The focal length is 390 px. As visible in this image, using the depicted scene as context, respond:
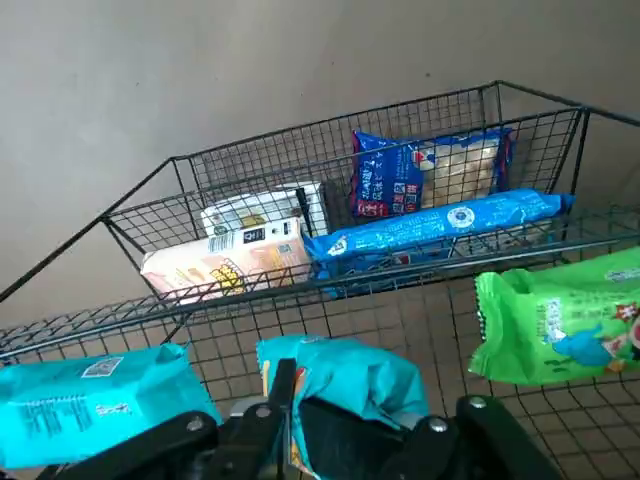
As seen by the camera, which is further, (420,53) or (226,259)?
(420,53)

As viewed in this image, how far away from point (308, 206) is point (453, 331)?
287mm

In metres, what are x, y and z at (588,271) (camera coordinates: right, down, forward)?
(0.119, 0.013, 0.171)

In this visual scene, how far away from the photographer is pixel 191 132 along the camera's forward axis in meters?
0.54

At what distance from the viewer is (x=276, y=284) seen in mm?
383

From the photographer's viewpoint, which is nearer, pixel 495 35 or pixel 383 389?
pixel 383 389

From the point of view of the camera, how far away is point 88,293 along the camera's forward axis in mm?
613

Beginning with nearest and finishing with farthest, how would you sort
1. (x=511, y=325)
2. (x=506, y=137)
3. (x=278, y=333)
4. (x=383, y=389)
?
(x=383, y=389) < (x=511, y=325) < (x=506, y=137) < (x=278, y=333)

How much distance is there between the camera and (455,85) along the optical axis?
0.49 metres

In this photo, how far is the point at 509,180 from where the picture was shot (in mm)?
477

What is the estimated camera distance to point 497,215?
33.0 centimetres

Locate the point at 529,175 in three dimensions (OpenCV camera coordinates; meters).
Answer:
(0.276, -0.088, 0.511)

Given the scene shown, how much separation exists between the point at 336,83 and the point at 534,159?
0.28m

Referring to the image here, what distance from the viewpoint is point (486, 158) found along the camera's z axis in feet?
1.51

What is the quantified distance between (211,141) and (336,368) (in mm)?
475

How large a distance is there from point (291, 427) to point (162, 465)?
4.0 cm

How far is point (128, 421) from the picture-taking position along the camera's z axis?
7.26 inches

